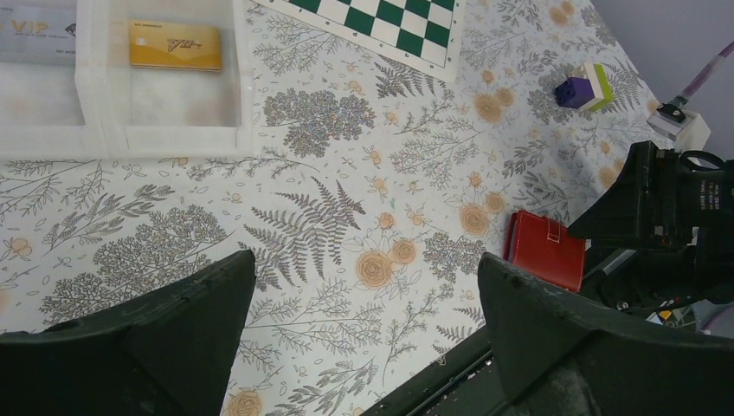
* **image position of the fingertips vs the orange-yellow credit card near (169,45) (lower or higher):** lower
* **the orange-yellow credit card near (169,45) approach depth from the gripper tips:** 29.8 cm
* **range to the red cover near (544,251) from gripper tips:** 36.8 cm
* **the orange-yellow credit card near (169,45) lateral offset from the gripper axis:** left: 20.6 cm
